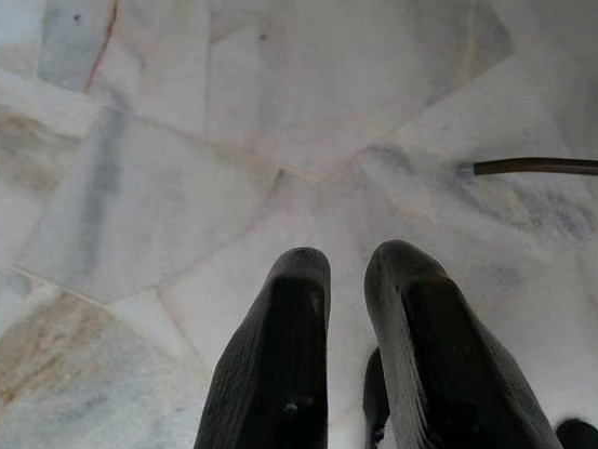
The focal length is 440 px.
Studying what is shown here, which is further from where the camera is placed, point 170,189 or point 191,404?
point 170,189

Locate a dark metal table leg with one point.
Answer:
(563, 167)

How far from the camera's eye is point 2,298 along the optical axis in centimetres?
72.1

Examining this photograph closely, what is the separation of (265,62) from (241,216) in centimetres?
30.5

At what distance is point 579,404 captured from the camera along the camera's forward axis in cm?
62.0

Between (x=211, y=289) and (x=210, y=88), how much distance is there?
368mm

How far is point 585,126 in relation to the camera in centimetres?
76.5

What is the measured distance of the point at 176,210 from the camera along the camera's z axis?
0.743 m

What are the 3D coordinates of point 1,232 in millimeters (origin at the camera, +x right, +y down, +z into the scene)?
(-497, 13, 753)

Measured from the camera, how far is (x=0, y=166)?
79.3 centimetres

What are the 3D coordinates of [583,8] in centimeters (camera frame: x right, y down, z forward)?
(56.7, -43.2, 85.5)

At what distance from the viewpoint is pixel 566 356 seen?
2.096 feet

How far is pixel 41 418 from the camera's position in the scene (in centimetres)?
66.7

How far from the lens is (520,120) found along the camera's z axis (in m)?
0.769

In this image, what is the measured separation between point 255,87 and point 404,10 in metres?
0.336

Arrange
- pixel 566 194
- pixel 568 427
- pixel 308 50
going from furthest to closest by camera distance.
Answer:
1. pixel 308 50
2. pixel 566 194
3. pixel 568 427

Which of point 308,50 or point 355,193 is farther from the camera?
point 308,50

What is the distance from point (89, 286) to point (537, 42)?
0.928 m
